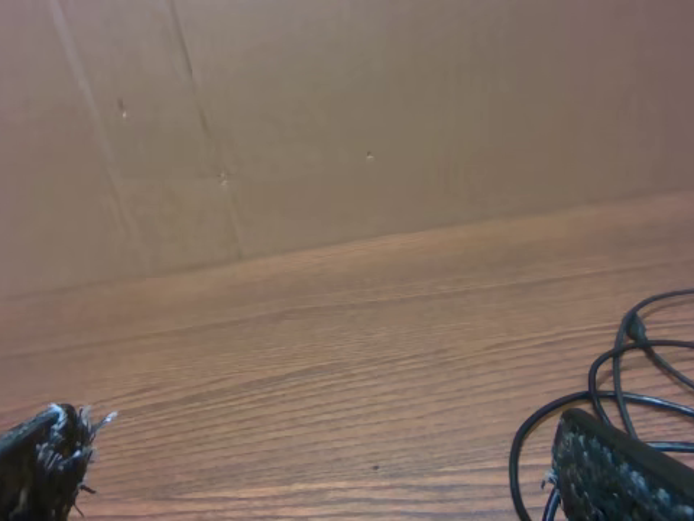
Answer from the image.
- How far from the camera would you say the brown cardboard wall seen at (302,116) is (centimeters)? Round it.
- 58 cm
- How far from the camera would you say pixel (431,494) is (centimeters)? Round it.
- 28 cm
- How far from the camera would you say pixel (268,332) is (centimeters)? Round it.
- 47 cm
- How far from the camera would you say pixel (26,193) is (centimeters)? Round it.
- 62 cm
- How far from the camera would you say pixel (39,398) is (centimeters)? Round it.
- 44 cm
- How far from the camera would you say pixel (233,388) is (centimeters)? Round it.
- 40 cm
